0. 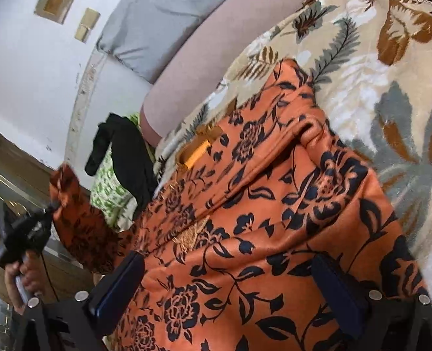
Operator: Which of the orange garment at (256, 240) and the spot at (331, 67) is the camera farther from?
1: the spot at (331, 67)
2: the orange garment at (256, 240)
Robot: 1
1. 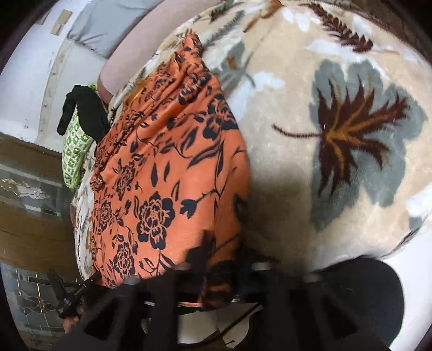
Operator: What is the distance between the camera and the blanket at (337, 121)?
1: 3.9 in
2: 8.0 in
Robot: 1
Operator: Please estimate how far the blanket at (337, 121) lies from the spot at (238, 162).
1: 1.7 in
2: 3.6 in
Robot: 2
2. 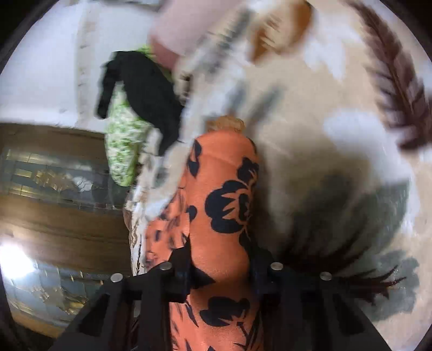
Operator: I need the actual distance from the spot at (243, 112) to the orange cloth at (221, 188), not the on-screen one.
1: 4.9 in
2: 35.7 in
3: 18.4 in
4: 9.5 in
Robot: 1
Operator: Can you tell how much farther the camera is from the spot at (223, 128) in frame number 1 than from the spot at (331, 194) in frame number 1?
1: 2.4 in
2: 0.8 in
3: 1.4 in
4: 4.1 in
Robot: 1
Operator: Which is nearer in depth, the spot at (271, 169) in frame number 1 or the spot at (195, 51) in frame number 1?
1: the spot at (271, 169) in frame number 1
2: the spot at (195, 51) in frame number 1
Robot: 1
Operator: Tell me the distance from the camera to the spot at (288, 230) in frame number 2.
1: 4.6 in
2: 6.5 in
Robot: 1
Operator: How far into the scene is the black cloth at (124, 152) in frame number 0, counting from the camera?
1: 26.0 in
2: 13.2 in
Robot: 1
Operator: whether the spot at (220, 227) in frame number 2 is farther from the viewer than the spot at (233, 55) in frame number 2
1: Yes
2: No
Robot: 2
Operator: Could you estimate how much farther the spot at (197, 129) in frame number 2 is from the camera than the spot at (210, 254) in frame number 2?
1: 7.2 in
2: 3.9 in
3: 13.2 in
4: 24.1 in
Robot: 1
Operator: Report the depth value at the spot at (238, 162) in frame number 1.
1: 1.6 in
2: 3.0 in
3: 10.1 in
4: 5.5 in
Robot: 4
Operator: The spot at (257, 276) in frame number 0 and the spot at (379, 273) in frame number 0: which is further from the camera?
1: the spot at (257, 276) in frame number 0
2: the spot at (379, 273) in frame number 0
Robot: 1
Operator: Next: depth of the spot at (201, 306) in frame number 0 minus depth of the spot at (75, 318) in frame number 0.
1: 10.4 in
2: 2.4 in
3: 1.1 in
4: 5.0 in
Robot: 4
